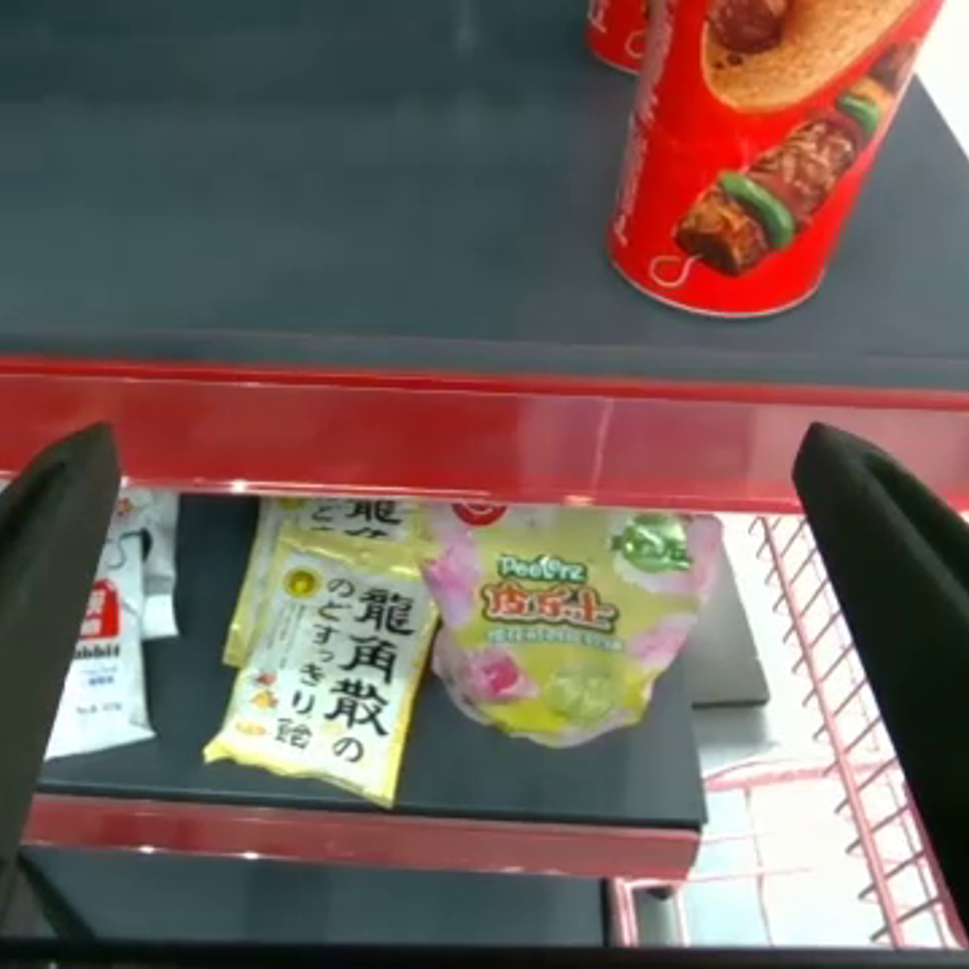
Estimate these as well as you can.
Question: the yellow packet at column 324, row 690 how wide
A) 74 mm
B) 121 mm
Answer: B

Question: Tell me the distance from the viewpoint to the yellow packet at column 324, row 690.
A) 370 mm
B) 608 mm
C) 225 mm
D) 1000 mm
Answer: B

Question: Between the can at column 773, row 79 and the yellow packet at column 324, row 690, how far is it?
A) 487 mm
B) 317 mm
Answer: A

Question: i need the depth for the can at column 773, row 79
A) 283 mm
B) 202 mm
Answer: B

